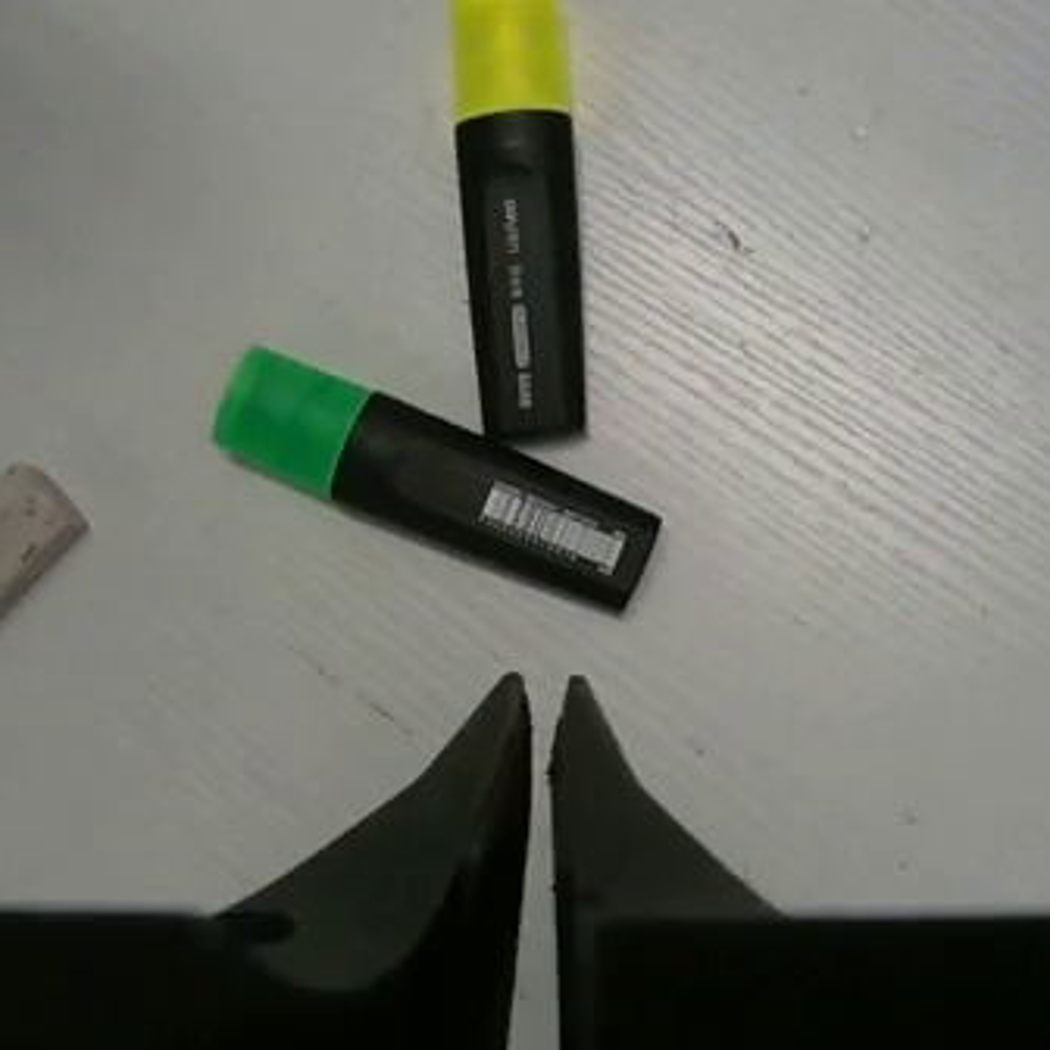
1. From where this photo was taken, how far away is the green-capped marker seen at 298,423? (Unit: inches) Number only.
11.0
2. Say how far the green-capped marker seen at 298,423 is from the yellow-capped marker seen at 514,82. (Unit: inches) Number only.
3.6
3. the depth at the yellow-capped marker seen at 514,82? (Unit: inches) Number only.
10.9
